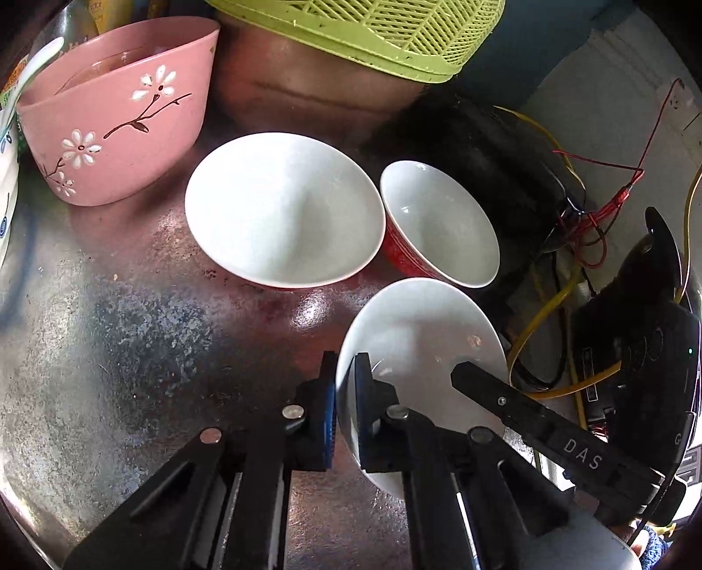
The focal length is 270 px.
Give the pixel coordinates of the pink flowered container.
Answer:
[118,118]

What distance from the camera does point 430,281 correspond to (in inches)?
5.32

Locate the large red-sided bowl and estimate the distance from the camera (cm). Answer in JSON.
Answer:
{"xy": [281, 210], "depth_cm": 16.4}

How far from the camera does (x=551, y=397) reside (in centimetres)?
19.1

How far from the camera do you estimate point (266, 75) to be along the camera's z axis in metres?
0.13

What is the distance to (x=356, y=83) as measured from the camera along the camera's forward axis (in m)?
0.14

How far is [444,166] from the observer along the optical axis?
249mm

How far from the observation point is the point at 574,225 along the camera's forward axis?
0.652 ft

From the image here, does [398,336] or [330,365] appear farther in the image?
[398,336]

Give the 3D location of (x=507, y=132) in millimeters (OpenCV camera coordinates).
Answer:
(142, -144, 182)

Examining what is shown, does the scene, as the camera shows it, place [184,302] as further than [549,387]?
No

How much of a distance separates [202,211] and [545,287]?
35.7 centimetres

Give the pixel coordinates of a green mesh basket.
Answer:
(386, 34)

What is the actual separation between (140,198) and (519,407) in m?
0.27

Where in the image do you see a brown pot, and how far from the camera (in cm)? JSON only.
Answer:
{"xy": [316, 96], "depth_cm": 15.2}

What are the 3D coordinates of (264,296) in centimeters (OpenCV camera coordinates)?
(-5.2, 0.3, 15.8)

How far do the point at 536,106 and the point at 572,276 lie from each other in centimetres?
50.9

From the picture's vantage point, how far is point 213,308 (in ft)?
0.47

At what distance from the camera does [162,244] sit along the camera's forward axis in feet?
0.46

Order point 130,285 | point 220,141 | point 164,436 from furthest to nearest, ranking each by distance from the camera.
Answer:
point 220,141
point 130,285
point 164,436

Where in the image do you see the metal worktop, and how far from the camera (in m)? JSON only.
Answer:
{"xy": [131, 350], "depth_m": 0.111}

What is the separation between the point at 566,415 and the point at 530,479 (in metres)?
0.28

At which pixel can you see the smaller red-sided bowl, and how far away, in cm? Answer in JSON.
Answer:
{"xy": [438, 223], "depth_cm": 21.4}
